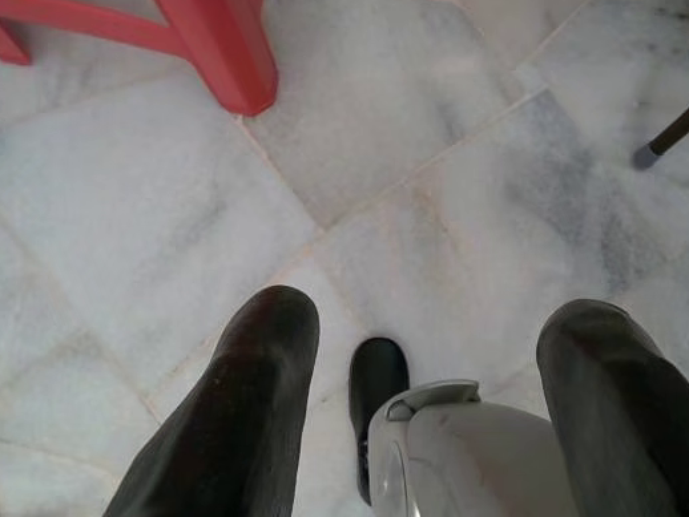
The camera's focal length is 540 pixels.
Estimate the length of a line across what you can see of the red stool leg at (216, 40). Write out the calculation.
True size ≈ 8.2 cm
Edges: (190, 57), (259, 14)
Size in pixels = √((259 - 190)² + (57 - 14)²) = 81 px
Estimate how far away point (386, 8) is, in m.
0.665
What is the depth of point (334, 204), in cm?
64.4
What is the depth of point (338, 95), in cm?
65.3
